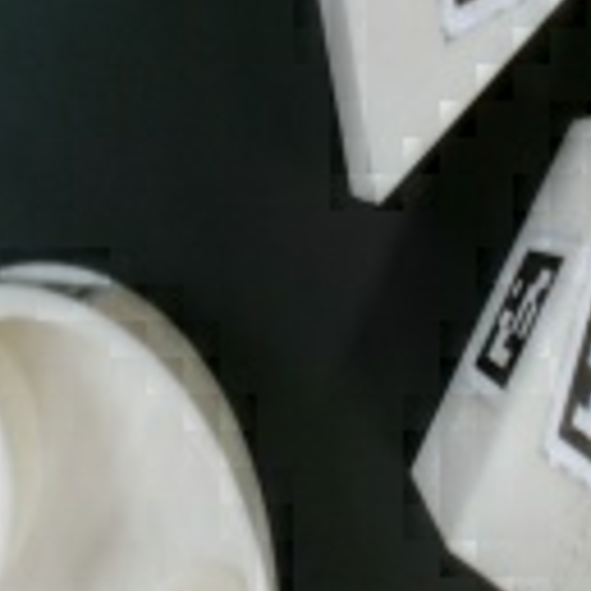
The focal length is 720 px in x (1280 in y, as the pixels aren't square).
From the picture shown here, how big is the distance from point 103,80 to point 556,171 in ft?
0.338

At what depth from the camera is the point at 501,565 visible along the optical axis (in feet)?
0.451

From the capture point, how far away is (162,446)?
0.518 feet

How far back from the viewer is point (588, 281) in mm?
137

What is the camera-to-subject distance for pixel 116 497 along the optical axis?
0.519 feet

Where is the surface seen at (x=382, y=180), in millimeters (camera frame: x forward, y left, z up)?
(133, -16, 12)

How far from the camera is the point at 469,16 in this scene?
0.133 meters

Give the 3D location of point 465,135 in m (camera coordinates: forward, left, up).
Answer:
(0.168, -0.040, 0.021)

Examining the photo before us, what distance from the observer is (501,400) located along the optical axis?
14.3cm

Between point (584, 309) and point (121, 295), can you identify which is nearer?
point (584, 309)

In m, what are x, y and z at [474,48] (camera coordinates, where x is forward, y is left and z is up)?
(0.134, -0.033, 0.026)

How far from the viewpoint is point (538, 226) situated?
0.534 feet

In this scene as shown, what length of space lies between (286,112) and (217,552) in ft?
0.187

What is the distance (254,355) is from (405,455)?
1.52 inches

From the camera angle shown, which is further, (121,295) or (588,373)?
(121,295)

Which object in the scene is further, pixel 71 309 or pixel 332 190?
pixel 332 190

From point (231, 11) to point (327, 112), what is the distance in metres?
0.024

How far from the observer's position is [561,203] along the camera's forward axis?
156 millimetres

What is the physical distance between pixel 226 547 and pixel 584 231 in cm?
8.4

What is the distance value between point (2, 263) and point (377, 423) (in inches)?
3.35

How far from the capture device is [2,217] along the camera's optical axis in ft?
0.537
